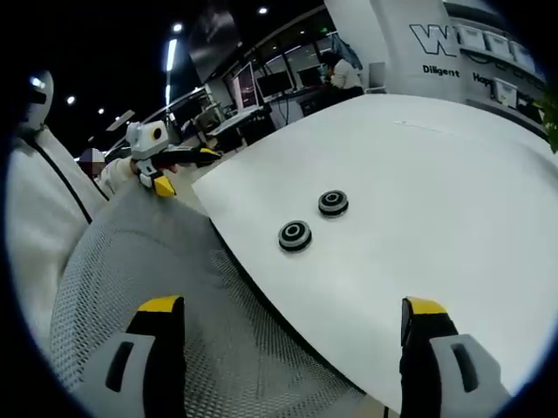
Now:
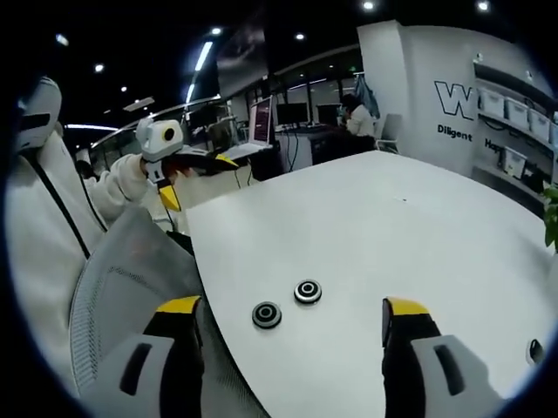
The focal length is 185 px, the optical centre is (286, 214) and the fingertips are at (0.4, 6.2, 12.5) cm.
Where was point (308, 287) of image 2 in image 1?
[332, 197]
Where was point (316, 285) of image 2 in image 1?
[340, 194]
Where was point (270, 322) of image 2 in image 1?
[299, 241]
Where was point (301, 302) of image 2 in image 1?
[327, 214]
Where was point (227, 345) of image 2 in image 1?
[256, 282]
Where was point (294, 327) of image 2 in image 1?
[324, 244]
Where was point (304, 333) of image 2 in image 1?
[336, 249]
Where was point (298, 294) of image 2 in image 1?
[323, 205]
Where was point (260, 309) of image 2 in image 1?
[286, 229]
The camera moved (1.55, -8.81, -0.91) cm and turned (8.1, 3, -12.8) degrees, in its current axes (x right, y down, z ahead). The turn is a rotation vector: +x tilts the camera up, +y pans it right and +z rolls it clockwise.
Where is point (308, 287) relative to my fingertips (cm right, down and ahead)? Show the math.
In image 1: (332, 197)
Lens distortion: too large to triangulate
Depth ~ 27.1 cm
Right of the camera ~ 3.3 cm
Down from the camera ~ 11.5 cm
Offset = (right, down, depth) - fingertips = (3.3, 11.5, 27.1) - (0.4, 6.2, 12.5) = (2.9, 5.3, 14.6) cm
Is that point where the fingertips would close? no
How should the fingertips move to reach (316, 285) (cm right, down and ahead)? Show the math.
In image 1: (340, 194)
Lens distortion: too large to triangulate
Depth ~ 27.3 cm
Right of the camera ~ 4.6 cm
Down from the camera ~ 11.2 cm
Offset = (right, down, depth) - fingertips = (4.6, 11.2, 27.3) - (0.4, 6.2, 12.5) = (4.2, 5.0, 14.8) cm
Is that point where the fingertips would close? no
